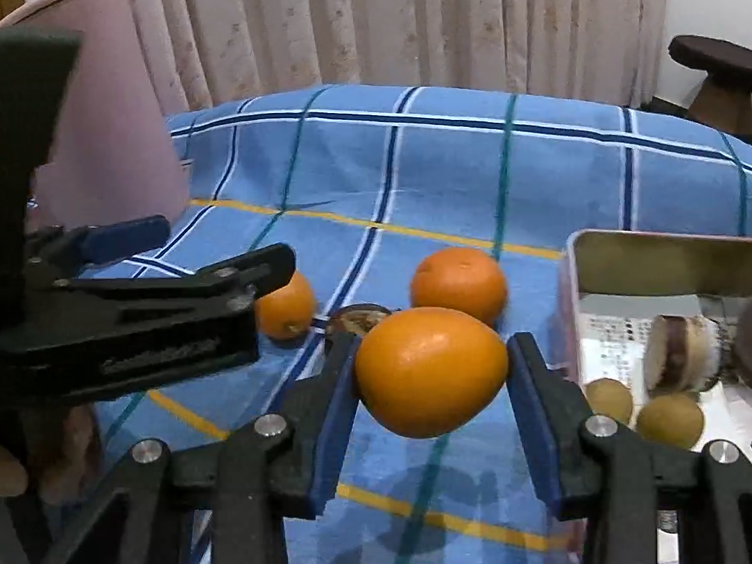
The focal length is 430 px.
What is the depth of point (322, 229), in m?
0.274
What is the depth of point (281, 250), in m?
0.169
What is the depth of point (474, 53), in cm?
121.0
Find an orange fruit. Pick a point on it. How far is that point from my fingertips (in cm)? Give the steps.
Where the fingertips would meet: pixel (434, 351), depth ≈ 12.9 cm
Orange fruit: pixel (428, 368), depth ≈ 9.6 cm
Ahead = object depth - fingertip depth = 9.6 - 12.9 = -3.3 cm
Right of the fingertips ≈ -0.2 cm
Down from the fingertips ≈ -0.5 cm
Straight-line distance = sqrt(ahead^2 + right^2 + down^2) = sqrt((-3.3)^2 + (-0.2)^2 + (-0.5)^2) = 3.3 cm
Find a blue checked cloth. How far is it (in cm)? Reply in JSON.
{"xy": [366, 180], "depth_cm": 28.8}
